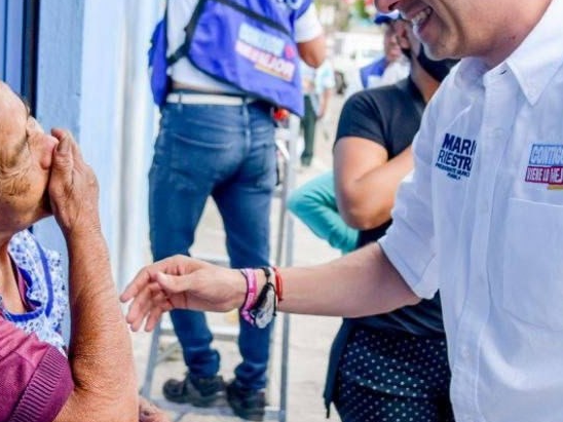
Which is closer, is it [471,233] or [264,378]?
[471,233]

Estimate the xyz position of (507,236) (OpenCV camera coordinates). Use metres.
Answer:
(0.34, 0.04, 1.55)

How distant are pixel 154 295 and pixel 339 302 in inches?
14.8

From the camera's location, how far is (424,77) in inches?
112

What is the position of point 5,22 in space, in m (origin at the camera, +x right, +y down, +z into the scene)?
(-0.73, -0.50, 2.70)

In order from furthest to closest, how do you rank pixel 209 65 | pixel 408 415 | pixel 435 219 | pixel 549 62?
pixel 209 65
pixel 408 415
pixel 435 219
pixel 549 62

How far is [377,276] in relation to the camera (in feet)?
6.91

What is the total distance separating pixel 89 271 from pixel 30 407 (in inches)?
10.3

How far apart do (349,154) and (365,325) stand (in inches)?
18.4

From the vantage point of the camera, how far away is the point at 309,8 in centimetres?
441

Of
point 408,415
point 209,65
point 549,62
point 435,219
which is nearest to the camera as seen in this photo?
point 549,62

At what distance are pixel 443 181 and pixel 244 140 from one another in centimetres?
238

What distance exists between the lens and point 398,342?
2675 mm

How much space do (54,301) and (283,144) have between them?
2.69 m

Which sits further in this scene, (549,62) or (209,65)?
(209,65)

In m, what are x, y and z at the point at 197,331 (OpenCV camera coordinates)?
(-0.35, 0.50, 4.29)

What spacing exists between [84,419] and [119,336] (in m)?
0.15

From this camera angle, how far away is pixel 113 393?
5.73 feet

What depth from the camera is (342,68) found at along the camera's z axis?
87.0 ft

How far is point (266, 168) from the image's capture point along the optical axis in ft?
14.0

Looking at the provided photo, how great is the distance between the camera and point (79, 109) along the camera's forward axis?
294 centimetres

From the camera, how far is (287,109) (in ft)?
14.0
